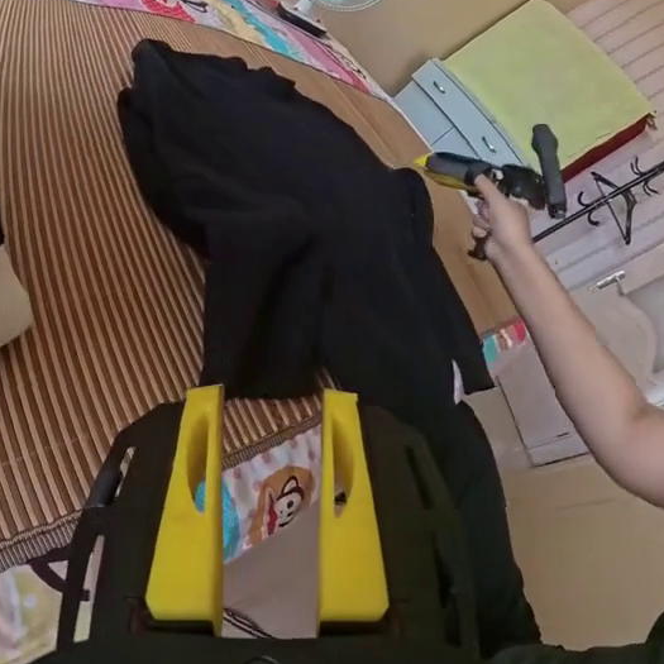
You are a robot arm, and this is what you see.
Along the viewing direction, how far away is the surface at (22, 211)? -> The estimated depth of the surface at (22, 211) from the camera is 22.3 cm.
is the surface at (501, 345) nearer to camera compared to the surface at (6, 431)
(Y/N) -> N
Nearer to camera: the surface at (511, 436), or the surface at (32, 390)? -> Between the surface at (511, 436) and the surface at (32, 390), the lens is nearest to the surface at (32, 390).
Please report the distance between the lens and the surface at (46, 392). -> Along the camera's viewing axis, the surface at (46, 392) is 18.0 cm out.
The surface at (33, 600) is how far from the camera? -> In this image, the depth of the surface at (33, 600) is roughly 11.9 cm.
